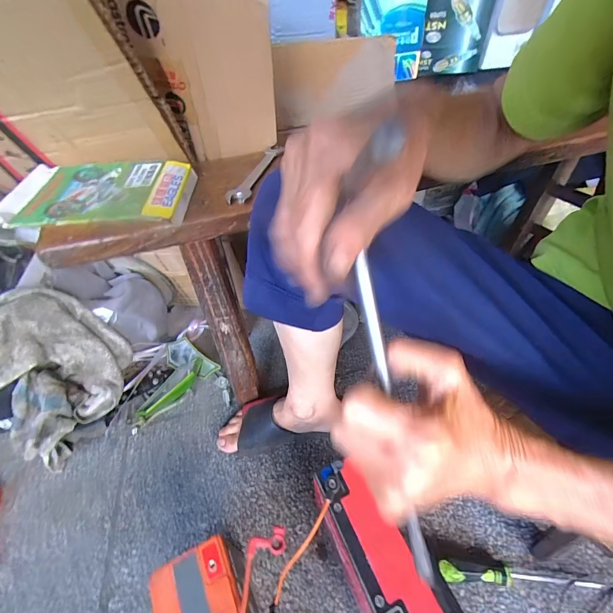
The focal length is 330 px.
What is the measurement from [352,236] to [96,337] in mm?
624

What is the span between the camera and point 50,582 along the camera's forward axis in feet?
1.56

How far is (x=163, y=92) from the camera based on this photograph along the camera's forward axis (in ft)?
1.30

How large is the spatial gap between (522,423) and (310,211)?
0.40 metres

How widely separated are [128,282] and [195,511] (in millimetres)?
426

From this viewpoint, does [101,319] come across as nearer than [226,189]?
No

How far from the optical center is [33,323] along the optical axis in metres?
0.55

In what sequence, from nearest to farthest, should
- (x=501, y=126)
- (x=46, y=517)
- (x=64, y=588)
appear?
(x=501, y=126), (x=64, y=588), (x=46, y=517)

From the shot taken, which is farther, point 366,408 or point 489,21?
point 489,21

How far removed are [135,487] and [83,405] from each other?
181 millimetres

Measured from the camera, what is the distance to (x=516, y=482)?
0.646 ft

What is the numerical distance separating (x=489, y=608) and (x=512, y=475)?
396 millimetres

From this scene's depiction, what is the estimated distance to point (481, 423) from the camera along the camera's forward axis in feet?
0.65

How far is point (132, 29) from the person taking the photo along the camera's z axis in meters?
0.35

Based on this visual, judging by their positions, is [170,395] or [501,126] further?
[170,395]

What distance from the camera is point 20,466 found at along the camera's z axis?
1.927ft

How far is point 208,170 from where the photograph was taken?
43.1cm

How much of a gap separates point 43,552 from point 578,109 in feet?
2.71

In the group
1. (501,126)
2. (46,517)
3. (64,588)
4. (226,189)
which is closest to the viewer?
(501,126)

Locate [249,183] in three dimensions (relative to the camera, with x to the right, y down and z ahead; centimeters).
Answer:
(-6.7, -14.5, 38.6)

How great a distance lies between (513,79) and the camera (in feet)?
0.83

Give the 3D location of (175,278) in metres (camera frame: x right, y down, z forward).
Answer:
(-0.290, -0.062, 0.726)

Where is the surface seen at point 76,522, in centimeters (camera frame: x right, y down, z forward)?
(-36.8, 34.5, 52.3)
